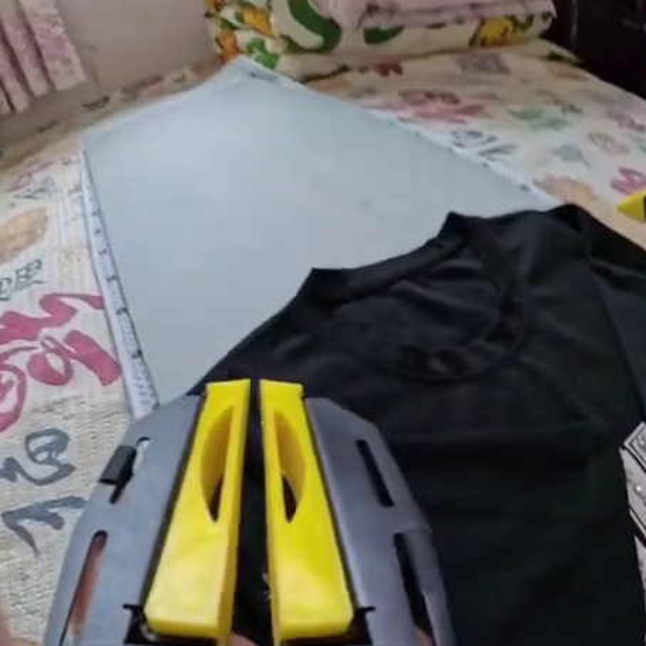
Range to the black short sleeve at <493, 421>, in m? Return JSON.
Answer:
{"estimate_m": 0.248}
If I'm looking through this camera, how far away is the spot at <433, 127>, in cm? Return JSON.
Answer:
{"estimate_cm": 61.7}
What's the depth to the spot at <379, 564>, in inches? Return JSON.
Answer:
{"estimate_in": 2.6}
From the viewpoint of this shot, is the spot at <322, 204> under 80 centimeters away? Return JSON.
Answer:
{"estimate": true}
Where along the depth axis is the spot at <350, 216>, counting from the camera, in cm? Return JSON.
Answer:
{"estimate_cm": 42.3}
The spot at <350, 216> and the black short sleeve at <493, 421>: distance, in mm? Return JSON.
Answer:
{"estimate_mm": 260}
